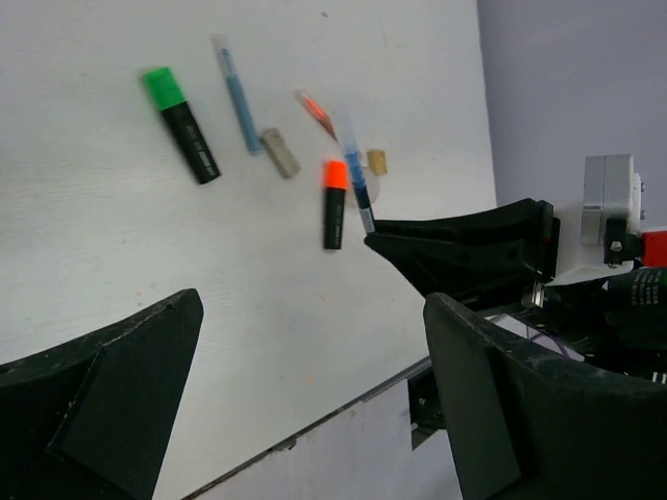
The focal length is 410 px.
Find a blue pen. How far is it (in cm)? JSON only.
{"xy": [221, 46], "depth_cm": 40.5}
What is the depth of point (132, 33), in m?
0.35
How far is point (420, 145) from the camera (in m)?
0.62
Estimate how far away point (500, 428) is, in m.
0.09
